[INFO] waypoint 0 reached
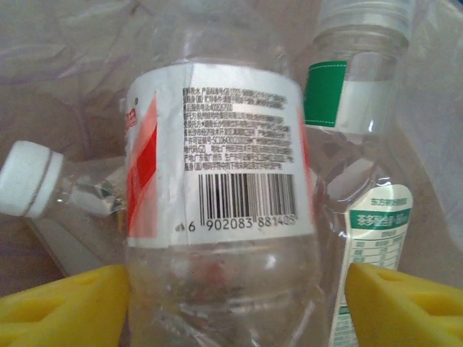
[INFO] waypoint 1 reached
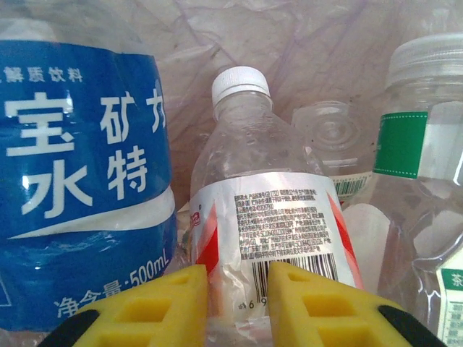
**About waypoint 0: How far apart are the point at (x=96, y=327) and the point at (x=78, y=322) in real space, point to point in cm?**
1.0

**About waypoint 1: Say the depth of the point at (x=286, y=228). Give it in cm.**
9.7

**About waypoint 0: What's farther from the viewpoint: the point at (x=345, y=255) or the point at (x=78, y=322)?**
point at (x=345, y=255)

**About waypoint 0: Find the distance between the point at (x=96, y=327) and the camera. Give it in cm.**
7.4

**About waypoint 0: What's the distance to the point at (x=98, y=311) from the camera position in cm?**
7.5

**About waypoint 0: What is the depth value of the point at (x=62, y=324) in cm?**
6.0

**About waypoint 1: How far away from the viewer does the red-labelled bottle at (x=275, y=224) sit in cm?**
9.7

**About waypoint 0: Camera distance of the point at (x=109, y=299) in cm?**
8.1

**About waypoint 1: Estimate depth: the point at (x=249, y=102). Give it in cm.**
13.6

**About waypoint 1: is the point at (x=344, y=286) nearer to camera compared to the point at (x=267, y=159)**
yes

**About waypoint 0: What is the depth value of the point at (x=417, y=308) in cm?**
6.2

